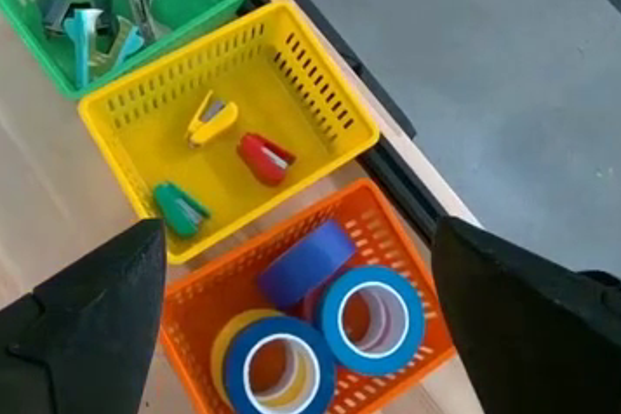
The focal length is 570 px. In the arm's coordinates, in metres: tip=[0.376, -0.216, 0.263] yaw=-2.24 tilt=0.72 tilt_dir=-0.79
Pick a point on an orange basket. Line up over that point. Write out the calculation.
Orange basket: pixel (214, 293)
Going straight down, the gripper lands at: (230, 317)
Offset right in the picture: about -0.010 m
Offset up in the picture: about 0.014 m
Picture right, in the arm's axes = (cos(yaw), sin(yaw)) = (cos(-2.24), sin(-2.24)) = (-0.620, -0.784)
Picture up, in the arm's axes = (-sin(yaw), cos(yaw)) = (0.784, -0.620)
Move = offset right * picture right + offset up * picture up = -0.010 * (-0.620, -0.784) + 0.014 * (0.784, -0.620) = (0.017, -0.001) m
Target = tip + move = (0.376, -0.216) + (0.017, -0.001) = (0.393, -0.217) m
Length of the move = sqrt(0.017^2 + (-0.001)^2) = 0.017 m
Lined up to begin with (within 0.02 m)? 0.017 < 0.02, so yes
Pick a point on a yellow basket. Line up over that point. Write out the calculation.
Yellow basket: pixel (261, 61)
Going straight down, the gripper lands at: (230, 317)
Offset right in the picture: about 0.020 m
Offset up in the picture: about 0.179 m
Picture right, in the arm's axes = (cos(yaw), sin(yaw)) = (cos(-2.24), sin(-2.24)) = (-0.620, -0.784)
Picture up, in the arm's axes = (-sin(yaw), cos(yaw)) = (0.784, -0.620)
Move = offset right * picture right + offset up * picture up = 0.020 * (-0.620, -0.784) + 0.179 * (0.784, -0.620) = (0.128, -0.127) m
Target = tip + move = (0.376, -0.216) + (0.128, -0.127) = (0.504, -0.343) m
Length of the move = sqrt(0.128^2 + (-0.127)^2) = 0.180 m
Lined up to begin with (within 0.02 m)? 0.180 >= 0.02, so no
